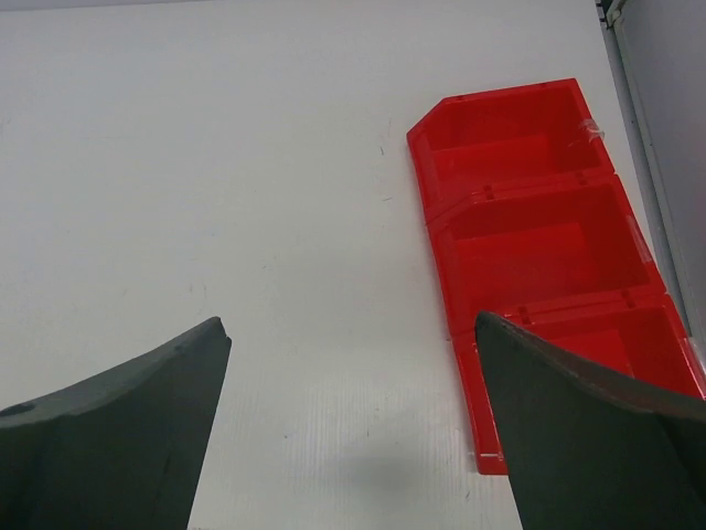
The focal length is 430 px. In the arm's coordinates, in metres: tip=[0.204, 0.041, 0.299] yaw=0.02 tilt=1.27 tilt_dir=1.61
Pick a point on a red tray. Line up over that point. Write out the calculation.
Red tray: pixel (521, 135)
Spot straight below the gripper: (375, 400)
Gap right in the picture ~ 0.178 m
Gap up in the picture ~ 0.297 m
Picture right, in the arm's axes = (cos(yaw), sin(yaw)) = (cos(0.02), sin(0.02)) = (1.000, 0.020)
Picture up, in the arm's axes = (-sin(yaw), cos(yaw)) = (-0.020, 1.000)
Move = gap right * picture right + gap up * picture up = 0.178 * (1.000, 0.020) + 0.297 * (-0.020, 1.000) = (0.172, 0.301) m
Goal = tip + move = (0.204, 0.041) + (0.172, 0.301) = (0.376, 0.342) m
Distance to move = sqrt(0.172**2 + 0.301**2) = 0.347 m
Lined up before the move (within 0.02 m)? 0.347 >= 0.02, so no
